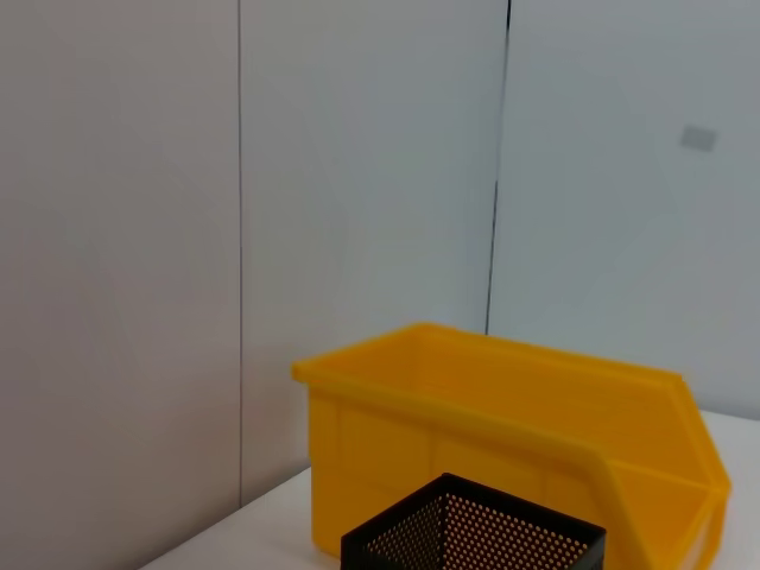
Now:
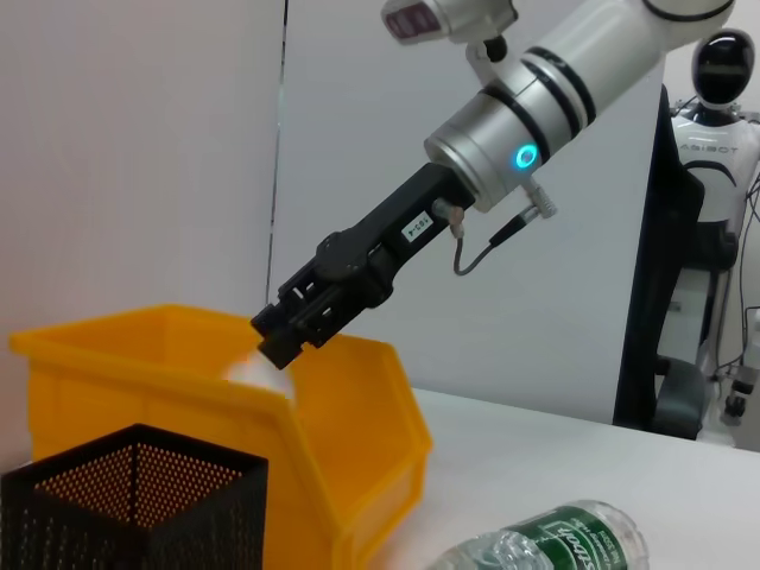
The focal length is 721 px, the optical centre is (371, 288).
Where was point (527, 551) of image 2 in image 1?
out of view
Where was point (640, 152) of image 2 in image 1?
out of view
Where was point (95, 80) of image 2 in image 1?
[342, 99]
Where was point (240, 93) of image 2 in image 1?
[467, 94]
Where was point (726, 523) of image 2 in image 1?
out of view
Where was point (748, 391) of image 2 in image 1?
out of view
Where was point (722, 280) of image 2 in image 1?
out of view
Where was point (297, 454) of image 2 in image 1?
[613, 511]
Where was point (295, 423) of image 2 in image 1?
[610, 478]
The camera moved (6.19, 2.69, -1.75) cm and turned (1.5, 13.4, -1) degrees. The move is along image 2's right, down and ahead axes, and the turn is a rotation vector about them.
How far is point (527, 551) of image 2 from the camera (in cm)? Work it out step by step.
In image 1: out of view, so can't triangulate
Estimated depth ≈ 35.0 cm
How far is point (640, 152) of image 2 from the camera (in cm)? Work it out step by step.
In image 1: out of view, so can't triangulate
Estimated depth ≈ 71.8 cm
